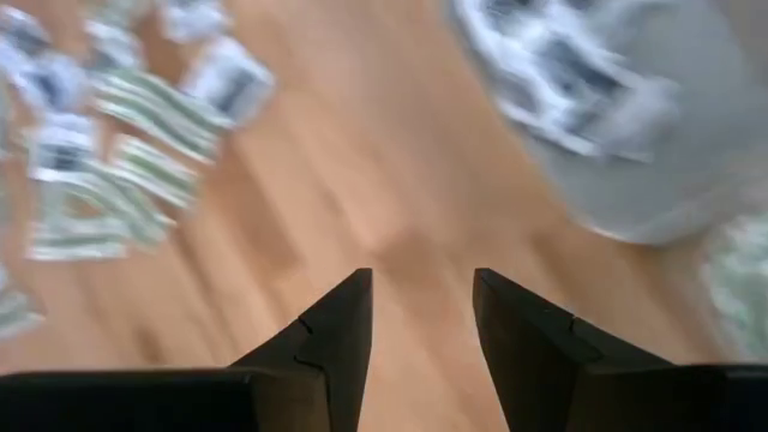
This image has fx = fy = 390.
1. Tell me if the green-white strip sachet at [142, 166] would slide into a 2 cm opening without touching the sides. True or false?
False.
